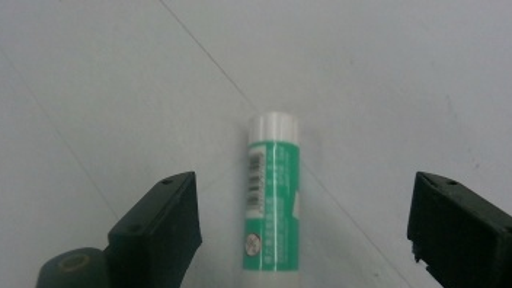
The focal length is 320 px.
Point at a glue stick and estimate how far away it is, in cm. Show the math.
Position in the image: (271, 280)
Opposite edges: (246, 224), (297, 224)
Span in pixels = 297 - 246 = 51 px
Physical span: about 2.2 cm
Depth = focal length * physical span / span in pixels = 320 * 2.2 / 51 = 13.8 cm
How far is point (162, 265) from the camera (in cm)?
7.4
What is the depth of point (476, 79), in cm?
17.7
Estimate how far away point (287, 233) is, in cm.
13.6
